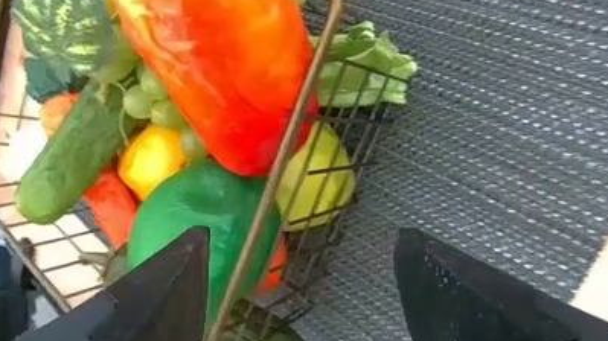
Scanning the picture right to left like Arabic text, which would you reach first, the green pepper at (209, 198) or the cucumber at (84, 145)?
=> the green pepper
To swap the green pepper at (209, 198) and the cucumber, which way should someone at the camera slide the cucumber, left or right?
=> right
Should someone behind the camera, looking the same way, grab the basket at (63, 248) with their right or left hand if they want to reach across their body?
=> right
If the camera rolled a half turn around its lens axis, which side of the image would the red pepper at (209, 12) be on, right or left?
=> right
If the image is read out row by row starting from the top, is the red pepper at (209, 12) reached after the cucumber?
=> no
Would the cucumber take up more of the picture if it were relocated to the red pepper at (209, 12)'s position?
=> yes
